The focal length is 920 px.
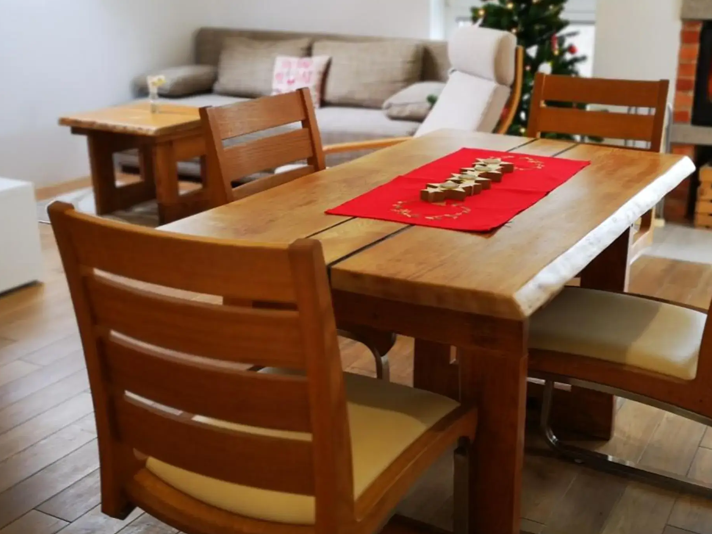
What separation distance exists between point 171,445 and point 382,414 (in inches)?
15.9

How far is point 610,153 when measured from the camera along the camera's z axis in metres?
2.51

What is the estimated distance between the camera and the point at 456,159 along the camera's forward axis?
2443mm

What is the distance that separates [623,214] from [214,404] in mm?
1025

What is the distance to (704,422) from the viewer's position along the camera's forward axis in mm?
1756

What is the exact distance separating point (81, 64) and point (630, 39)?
312cm

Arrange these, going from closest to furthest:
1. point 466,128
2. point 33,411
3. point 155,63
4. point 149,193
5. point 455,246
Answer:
point 455,246 → point 33,411 → point 466,128 → point 149,193 → point 155,63

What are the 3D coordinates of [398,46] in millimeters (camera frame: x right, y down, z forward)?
(251, -1290, 5350)

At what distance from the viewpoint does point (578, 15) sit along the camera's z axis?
524cm

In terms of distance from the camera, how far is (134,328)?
1.32m

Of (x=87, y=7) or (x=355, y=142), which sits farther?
(x=87, y=7)

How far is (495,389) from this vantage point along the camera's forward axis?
1.69m

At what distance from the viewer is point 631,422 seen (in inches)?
101

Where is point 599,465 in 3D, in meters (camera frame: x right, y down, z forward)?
(0.63, 0.51, 2.33)

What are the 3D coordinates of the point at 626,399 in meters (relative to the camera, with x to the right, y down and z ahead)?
(0.68, 0.33, 2.26)

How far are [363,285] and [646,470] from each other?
1155 mm

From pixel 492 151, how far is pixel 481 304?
117 cm

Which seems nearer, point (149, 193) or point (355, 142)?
point (355, 142)

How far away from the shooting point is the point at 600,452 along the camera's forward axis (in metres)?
2.41

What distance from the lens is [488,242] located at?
5.62 ft

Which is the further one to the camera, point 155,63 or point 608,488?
point 155,63

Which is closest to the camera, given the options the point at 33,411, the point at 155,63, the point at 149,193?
the point at 33,411

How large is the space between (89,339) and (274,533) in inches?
15.7
